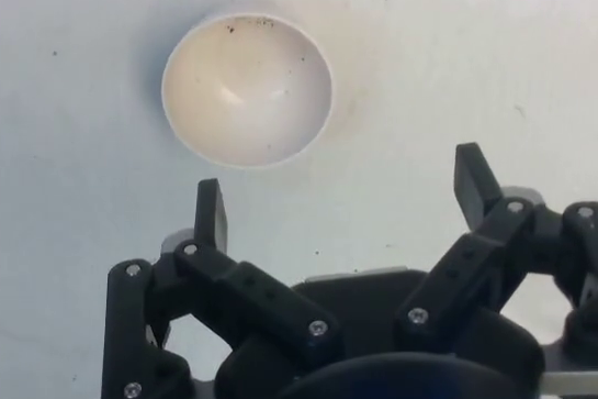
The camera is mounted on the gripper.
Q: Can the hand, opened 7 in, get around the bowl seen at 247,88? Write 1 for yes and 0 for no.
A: 1
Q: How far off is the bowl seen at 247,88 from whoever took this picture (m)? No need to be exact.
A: It's roughly 0.50 m from the lens.
